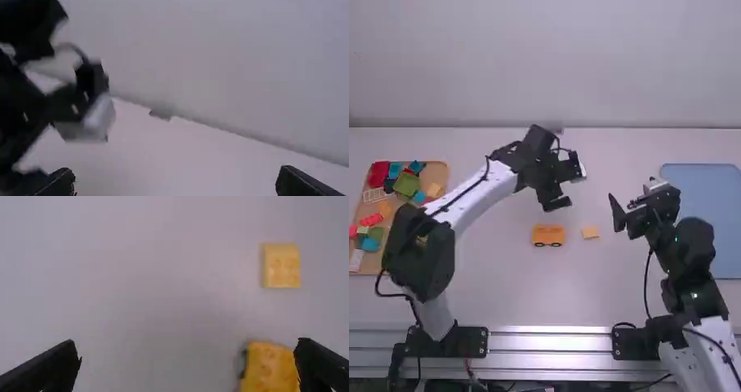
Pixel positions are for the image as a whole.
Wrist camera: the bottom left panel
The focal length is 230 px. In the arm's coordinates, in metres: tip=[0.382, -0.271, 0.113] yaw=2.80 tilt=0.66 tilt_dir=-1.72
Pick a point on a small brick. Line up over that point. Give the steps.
Small brick: at (282, 266)
Spot straight below the gripper: (207, 328)
Error right in the image ≈ 0.076 m
Error up in the image ≈ 0.061 m
Image right, in the arm's axes = (cos(yaw), sin(yaw)) = (cos(2.80), sin(2.80)) = (-0.942, 0.335)
Image up, in the arm's axes = (-sin(yaw), cos(yaw)) = (-0.335, -0.942)
Move = error right × image right + error up × image up = 0.076 × (-0.942, 0.335) + 0.061 × (-0.335, -0.942) = (-0.092, -0.032) m
Goal = tip + move = (0.382, -0.271) + (-0.092, -0.032) = (0.290, -0.303) m
Length of the move = √((-0.092)² + (-0.032)²) = 0.097 m
Lined up before moving (within 0.02 m)? 0.097 ≥ 0.02, so no
